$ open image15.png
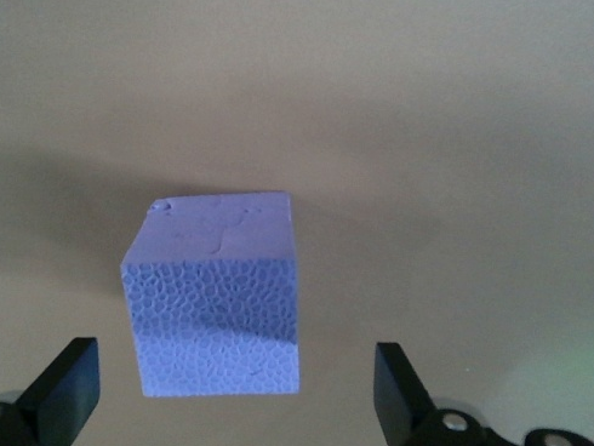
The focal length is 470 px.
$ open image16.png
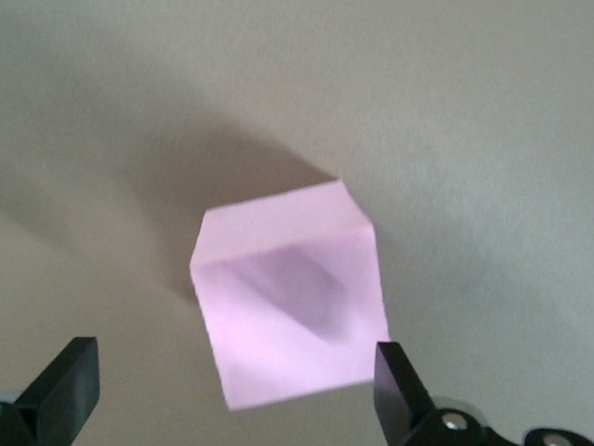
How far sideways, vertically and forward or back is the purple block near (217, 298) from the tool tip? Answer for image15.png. 0.2 in left / 1.1 in up / 0.5 in back
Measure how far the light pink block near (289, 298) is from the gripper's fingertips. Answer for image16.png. 1.3 in
